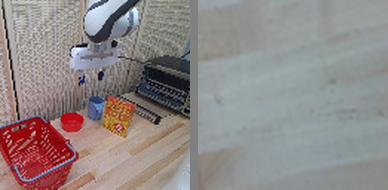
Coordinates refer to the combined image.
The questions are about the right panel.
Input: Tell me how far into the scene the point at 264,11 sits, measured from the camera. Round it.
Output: 35 cm
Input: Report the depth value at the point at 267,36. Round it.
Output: 36 cm
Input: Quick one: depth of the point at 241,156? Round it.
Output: 41 cm
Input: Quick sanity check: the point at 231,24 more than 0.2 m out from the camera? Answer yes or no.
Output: Yes
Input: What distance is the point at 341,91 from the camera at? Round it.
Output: 37 cm
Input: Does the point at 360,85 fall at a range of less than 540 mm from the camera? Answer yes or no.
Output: Yes
